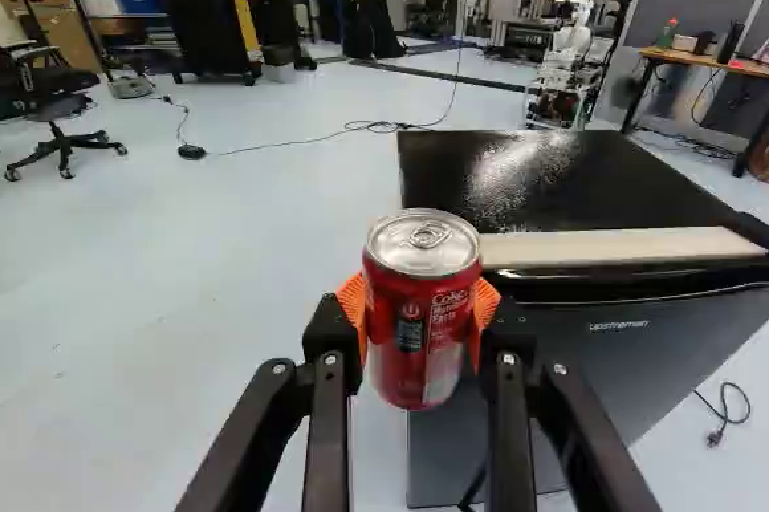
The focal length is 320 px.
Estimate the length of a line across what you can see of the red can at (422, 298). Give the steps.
Real size ≈ 12.8 cm
Endpoints: (422, 208), (422, 409)
Size in the image = 409 − 208 = 201 px
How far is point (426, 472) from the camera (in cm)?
62.6
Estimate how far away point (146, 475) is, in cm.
77.6
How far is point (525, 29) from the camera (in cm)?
534.1
